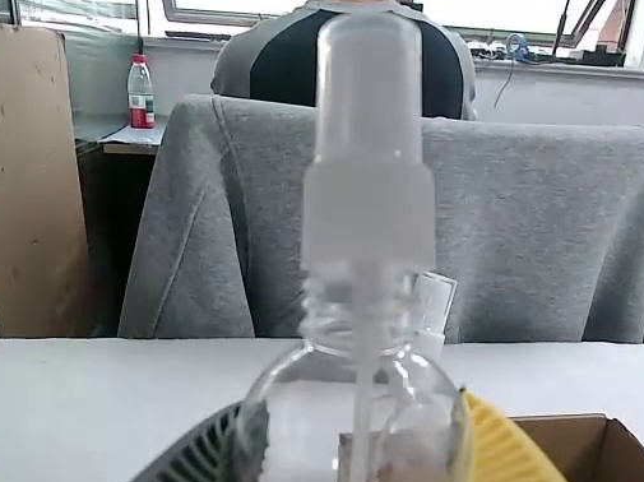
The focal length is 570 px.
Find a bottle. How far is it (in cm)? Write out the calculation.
Pixel: (140, 87)
Edge pixels: (137, 54), (143, 127)
Size in pixels = sqrt((143 - 137)^2 + (127 - 54)^2) = 73 px
Actual size ≈ 16.7 cm
Depth = focal length * actual size / size in pixels = 570 * 16.7 / 73 = 130.4 cm
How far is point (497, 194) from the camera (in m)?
0.456
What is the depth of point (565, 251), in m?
0.488
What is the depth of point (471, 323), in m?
0.499
